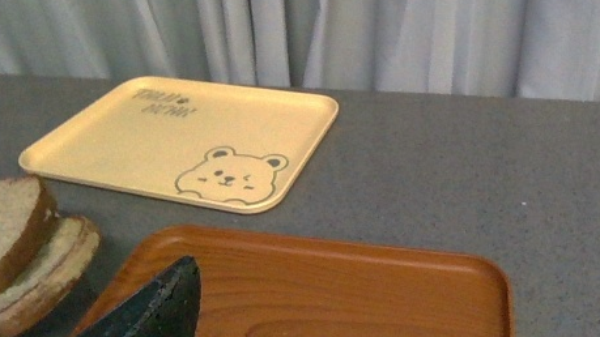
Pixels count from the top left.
Measured only along the gripper's pointing direction, how far away from the fingertips is the slice located at (x=4, y=218)? Answer in a sentence.
The forward distance from the fingertips along the approach axis to the slice located at (x=4, y=218) is 21.4 centimetres.

Quick one: lateral offset from the jaws to the slice located at (x=4, y=218)? Answer in a sentence.
Seen from the wrist camera, the slice located at (x=4, y=218) is offset from the fingertips by 26.7 centimetres to the left.

